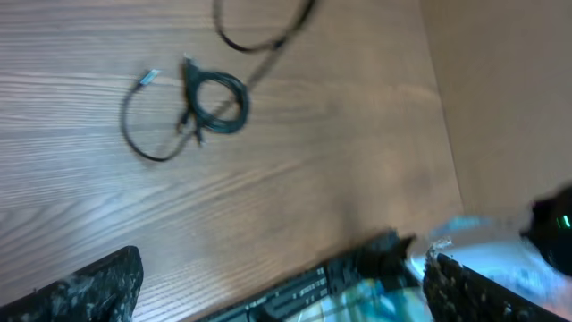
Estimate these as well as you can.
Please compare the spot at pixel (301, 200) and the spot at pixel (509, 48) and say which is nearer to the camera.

The closer one is the spot at pixel (301, 200).

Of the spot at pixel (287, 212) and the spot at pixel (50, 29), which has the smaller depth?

Going with the spot at pixel (50, 29).

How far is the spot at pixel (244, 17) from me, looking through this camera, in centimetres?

54.6 cm, roughly.

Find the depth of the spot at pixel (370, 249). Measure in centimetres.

I'd estimate 63.4 cm.

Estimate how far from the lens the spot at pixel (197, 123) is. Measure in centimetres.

It's roughly 46.2 cm from the lens.

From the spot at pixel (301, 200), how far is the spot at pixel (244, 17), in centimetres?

Close to 36.5 cm.

